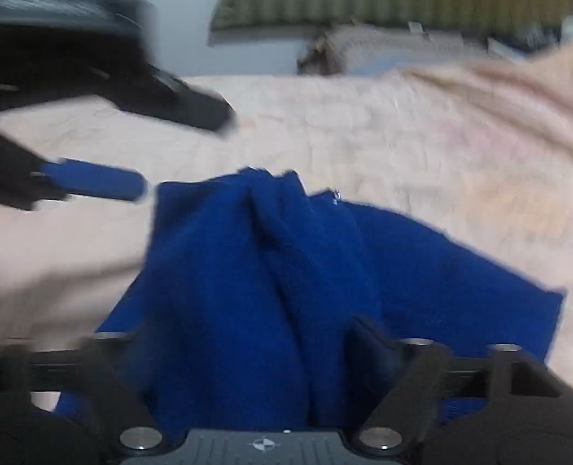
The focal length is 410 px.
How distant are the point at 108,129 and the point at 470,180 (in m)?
0.43

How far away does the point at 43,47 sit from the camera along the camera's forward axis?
8.6 cm

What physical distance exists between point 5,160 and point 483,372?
0.18 meters

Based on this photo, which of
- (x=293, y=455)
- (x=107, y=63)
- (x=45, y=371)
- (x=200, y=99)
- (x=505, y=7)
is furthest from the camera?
(x=505, y=7)

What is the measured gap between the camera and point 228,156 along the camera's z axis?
1.301ft

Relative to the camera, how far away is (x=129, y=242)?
28.7 cm

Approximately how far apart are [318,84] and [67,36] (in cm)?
51.6

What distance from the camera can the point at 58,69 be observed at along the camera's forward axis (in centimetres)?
9.5

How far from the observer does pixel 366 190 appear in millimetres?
330

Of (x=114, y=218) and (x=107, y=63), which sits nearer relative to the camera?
(x=107, y=63)

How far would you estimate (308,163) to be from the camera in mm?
376

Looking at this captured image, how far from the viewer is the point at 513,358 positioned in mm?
84

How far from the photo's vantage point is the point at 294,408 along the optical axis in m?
0.13

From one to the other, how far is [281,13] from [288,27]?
0.201 feet

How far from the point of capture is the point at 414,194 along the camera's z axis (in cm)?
32.1

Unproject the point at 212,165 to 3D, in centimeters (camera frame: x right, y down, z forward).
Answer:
(-7.1, -6.4, 38.1)

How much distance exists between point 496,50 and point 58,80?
1127 mm

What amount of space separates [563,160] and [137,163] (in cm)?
44.7

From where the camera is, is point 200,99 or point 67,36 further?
point 200,99

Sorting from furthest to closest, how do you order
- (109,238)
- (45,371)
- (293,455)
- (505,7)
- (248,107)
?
(505,7)
(248,107)
(109,238)
(45,371)
(293,455)

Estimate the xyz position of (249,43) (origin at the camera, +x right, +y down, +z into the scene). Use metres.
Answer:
(-0.120, -0.645, 1.282)

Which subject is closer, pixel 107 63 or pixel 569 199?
pixel 107 63

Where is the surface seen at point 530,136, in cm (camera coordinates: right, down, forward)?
(28.2, -10.8, 40.0)
